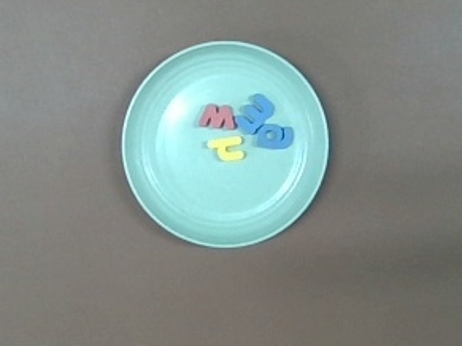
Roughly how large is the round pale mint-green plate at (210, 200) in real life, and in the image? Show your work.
Real size ≈ 19.9 cm
Edge pixels: (225, 42), (225, 246)
Size in pixels = 246 - 42 = 204 px
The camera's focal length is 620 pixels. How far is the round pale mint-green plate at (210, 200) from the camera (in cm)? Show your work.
Depth = focal length · real size / size in pixels = 620 · 19.9 / 204 = 60.5 cm
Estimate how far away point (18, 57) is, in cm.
61.9
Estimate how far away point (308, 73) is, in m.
0.61
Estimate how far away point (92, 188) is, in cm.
63.2
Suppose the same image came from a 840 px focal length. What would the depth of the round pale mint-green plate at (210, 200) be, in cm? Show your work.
Depth = focal length · real size / size in pixels = 840 · 19.9 / 204 = 81.9 cm
